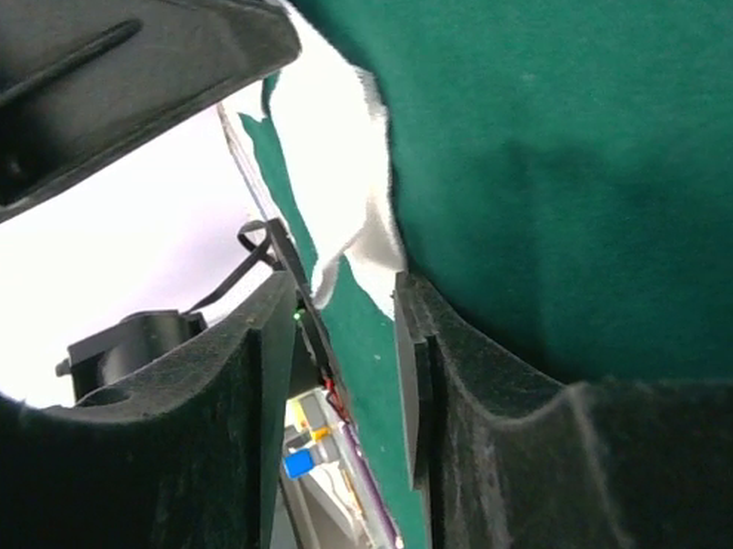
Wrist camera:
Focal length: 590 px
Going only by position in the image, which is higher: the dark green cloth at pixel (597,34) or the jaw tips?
the dark green cloth at pixel (597,34)
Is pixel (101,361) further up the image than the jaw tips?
no
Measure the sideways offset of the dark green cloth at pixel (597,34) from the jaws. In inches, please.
1.1 to the right
